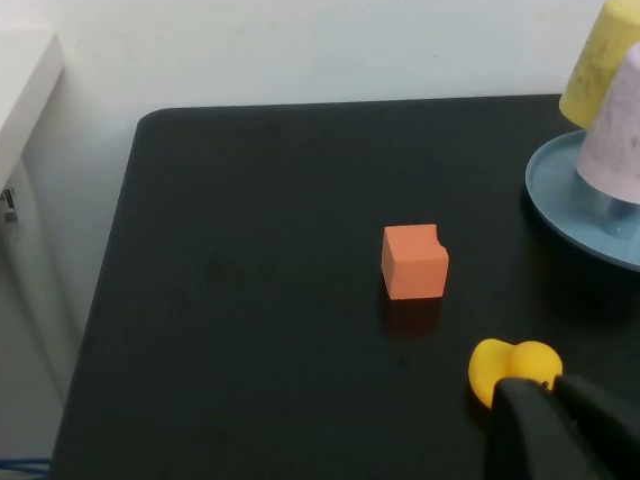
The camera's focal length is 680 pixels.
Prompt: How must the yellow duck at pixel (496, 359) translate in the camera frame (left/right, up/down, forward/back) to arrive where the orange cube at pixel (413, 260) is? (in mm)
Response: left 38 / up 56 / forward 49

Prompt: Compared to the orange cube at pixel (413, 260), does the yellow cup lie to the left or the right in this wrist-camera image?
Response: right

Prompt: The orange cube at pixel (413, 260) stays where it is. Does the yellow cup need to move up or down in the image to get there?
Response: down

Prompt: Is the orange cube at pixel (413, 260) over 65 mm wide?
Response: No.

